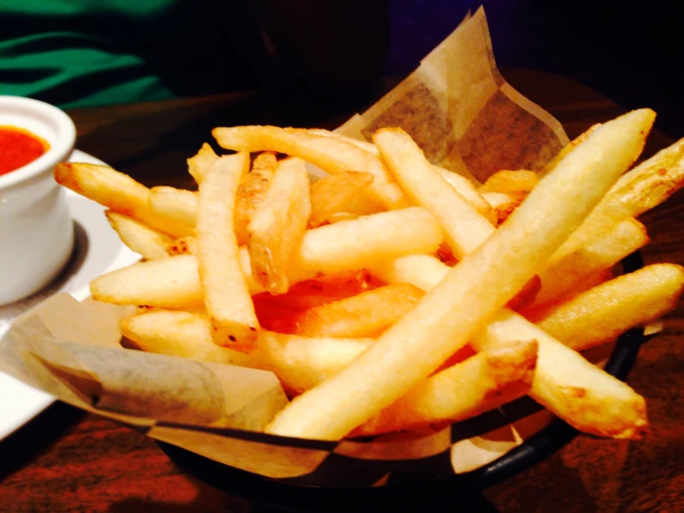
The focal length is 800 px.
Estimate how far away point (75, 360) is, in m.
0.226
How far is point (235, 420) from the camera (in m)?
0.231
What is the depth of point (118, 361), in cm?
22.3
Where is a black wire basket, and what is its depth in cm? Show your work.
Location: (409, 481)
Edges: (191, 474), (631, 367)
Size in the image = √((631 - 191)² + (474 - 367)²) = 453 px
Physical size ≈ 12.7 cm
Depth = focal length × physical size / size in the image = 800 × 12.7 / 453 = 22.4 cm
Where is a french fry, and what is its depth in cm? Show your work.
Location: (474, 293)
Edges: (302, 437), (652, 123)
Size in the image = √((652 - 302)² + (437 - 123)²) = 470 px
Physical size ≈ 13.7 cm
Depth = focal length × physical size / size in the image = 800 × 13.7 / 470 = 23.3 cm
